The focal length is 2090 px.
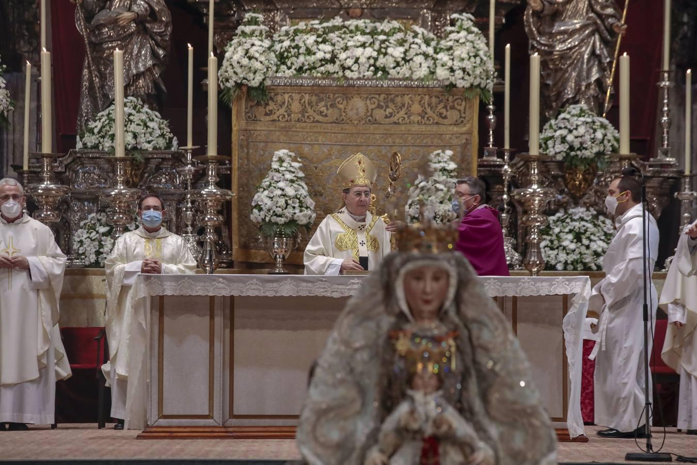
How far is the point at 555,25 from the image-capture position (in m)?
19.8

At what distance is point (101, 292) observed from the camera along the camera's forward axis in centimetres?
1870

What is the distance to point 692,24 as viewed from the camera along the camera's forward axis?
21062mm

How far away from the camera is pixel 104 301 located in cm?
1878

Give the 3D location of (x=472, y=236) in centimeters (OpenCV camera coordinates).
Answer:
(87, 3, 1472)

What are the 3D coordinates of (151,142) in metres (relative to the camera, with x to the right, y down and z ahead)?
(-1.78, -0.81, 18.87)

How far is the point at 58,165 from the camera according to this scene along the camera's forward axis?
19437mm

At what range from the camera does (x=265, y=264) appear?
1947cm

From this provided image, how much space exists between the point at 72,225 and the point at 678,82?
631 centimetres

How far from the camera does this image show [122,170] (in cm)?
1384

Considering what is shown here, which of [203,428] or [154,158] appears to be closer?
[203,428]

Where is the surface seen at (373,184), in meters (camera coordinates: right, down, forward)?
(0.22, -0.43, 18.77)

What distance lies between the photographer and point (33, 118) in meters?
20.7

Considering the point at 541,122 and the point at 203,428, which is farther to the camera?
the point at 541,122

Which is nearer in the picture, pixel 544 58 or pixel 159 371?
pixel 159 371

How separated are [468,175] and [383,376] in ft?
36.3

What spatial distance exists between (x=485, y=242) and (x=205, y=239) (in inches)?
77.8

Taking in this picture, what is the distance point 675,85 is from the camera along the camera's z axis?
2091cm

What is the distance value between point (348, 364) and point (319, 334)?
6.20 metres

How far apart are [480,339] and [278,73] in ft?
36.2

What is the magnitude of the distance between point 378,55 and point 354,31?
0.33 meters
